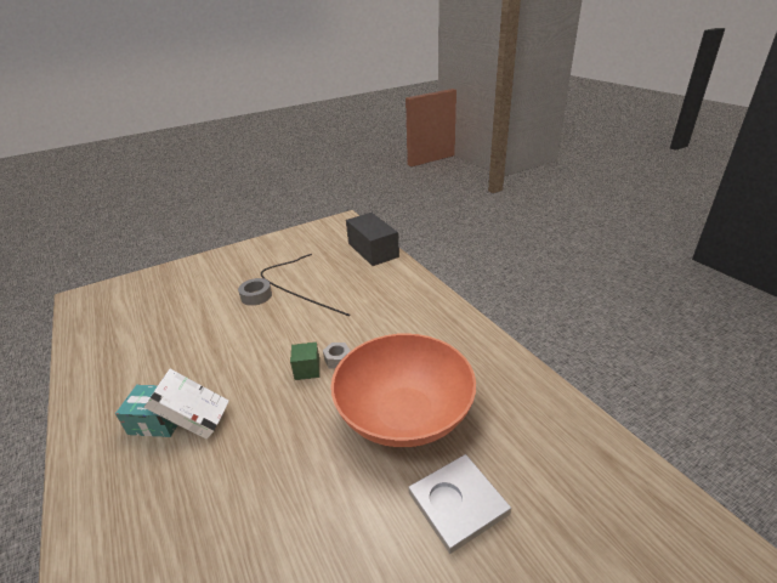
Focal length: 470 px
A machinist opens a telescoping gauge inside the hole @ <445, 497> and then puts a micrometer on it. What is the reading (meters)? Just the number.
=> 0.03
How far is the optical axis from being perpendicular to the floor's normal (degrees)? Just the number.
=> 35
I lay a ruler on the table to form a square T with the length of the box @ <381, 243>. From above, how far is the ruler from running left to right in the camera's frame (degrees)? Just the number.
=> 28
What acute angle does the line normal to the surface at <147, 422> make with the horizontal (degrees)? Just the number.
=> 0
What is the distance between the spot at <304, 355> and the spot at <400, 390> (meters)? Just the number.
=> 0.13
